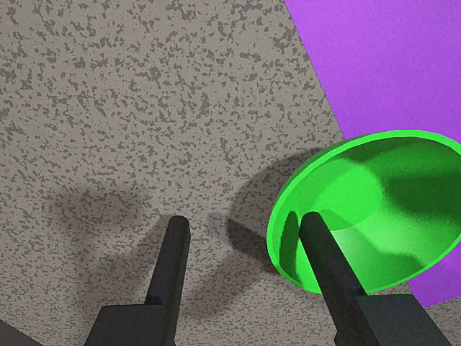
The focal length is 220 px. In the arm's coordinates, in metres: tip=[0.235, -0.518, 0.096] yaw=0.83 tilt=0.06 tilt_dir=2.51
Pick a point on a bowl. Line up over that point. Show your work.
Bowl: pixel (373, 207)
Spot straight below the gripper: (242, 208)
Offset right in the picture ~ 0.089 m
Offset up in the picture ~ 0.002 m
Picture right, in the arm's axes = (cos(yaw), sin(yaw)) = (cos(0.83), sin(0.83)) = (0.675, 0.738)
Picture up, in the arm's axes = (-sin(yaw), cos(yaw)) = (-0.738, 0.675)
Move = offset right * picture right + offset up * picture up = 0.089 * (0.675, 0.738) + 0.002 * (-0.738, 0.675) = (0.059, 0.067) m
New position = tip + move = (0.235, -0.518) + (0.059, 0.067) = (0.294, -0.451) m
Distance to move = sqrt(0.059**2 + 0.067**2) = 0.089 m
Lined up already (within 0.02 m)? 0.089 >= 0.02, so no
